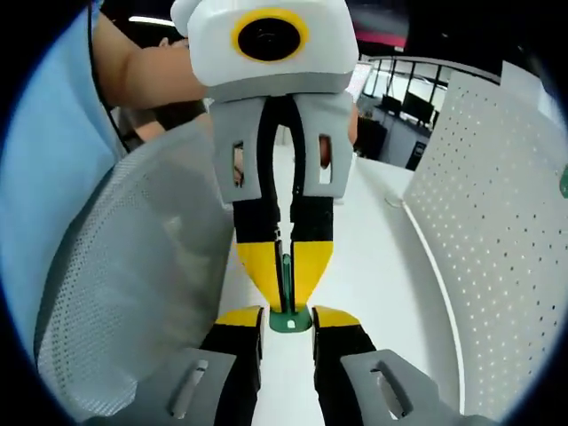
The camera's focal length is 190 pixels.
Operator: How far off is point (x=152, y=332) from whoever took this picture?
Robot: 12.5 centimetres
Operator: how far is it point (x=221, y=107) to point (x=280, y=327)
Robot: 13.1 centimetres
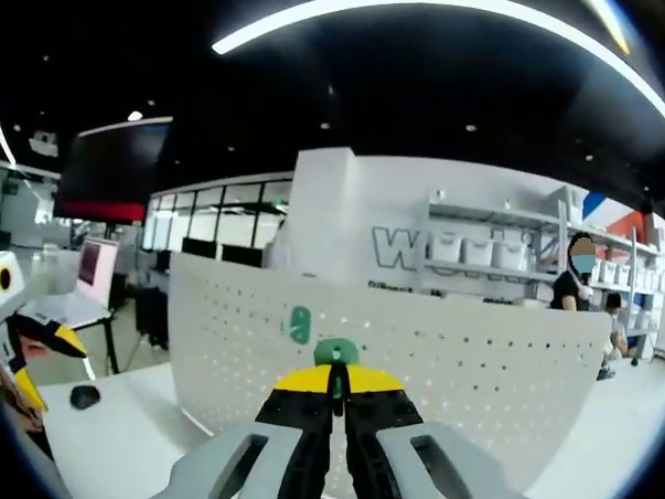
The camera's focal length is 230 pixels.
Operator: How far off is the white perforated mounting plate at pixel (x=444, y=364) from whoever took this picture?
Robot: 19.4 centimetres
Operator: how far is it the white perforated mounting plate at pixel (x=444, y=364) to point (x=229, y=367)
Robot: 29.6 centimetres
